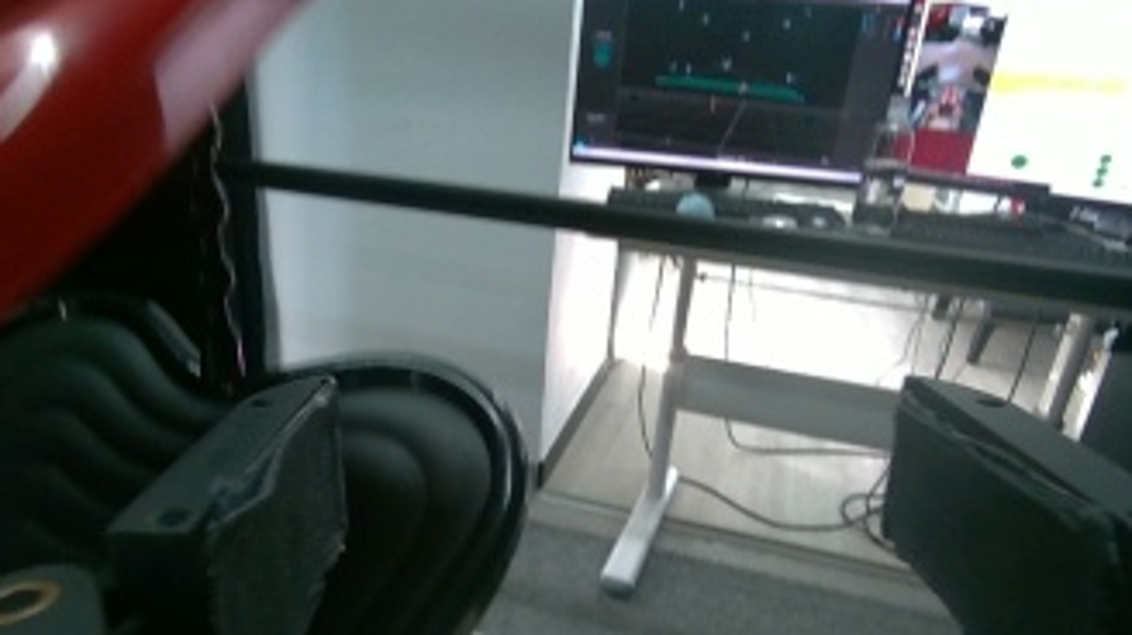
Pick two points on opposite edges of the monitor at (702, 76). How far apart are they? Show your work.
True span ≈ 61.3 cm
Edge pixels: (578, 67), (888, 90)
Span in the image = √((888 - 578)² + (90 - 67)²) = 311 px
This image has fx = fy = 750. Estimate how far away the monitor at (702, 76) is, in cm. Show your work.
Depth = focal length × true span / span in the image = 750 × 61.3 / 311 = 147.8 cm
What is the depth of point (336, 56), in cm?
162.1
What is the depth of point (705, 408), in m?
1.750
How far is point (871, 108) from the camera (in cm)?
148.6
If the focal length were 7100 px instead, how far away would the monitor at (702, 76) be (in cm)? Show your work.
Depth = focal length × true span / span in the image = 7100 × 61.3 / 311 = 1399.5 cm
